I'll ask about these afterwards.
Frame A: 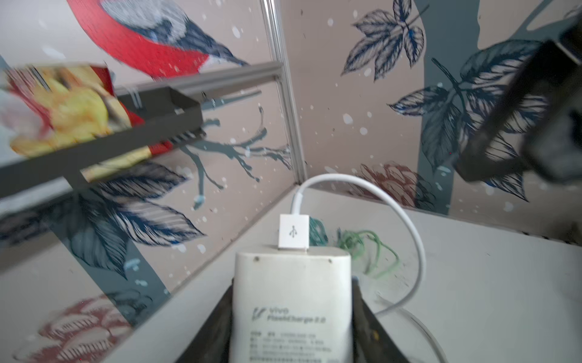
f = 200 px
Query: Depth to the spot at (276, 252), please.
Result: 8.1 centimetres
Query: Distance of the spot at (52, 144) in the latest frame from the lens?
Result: 24.9 centimetres
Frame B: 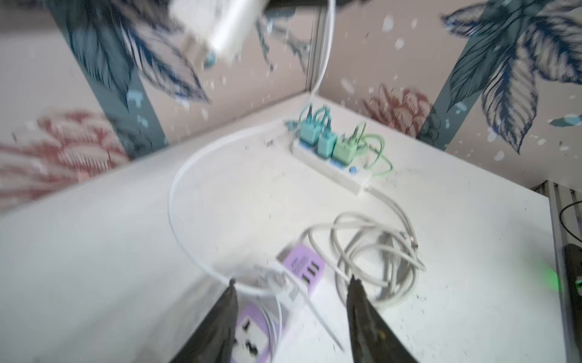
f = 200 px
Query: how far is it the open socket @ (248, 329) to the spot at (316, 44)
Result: 80.2 centimetres
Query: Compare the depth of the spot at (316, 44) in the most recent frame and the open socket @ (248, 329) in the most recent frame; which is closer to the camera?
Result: The open socket @ (248, 329) in the most recent frame
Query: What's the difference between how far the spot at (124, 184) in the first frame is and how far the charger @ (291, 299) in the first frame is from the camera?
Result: 36.0 centimetres
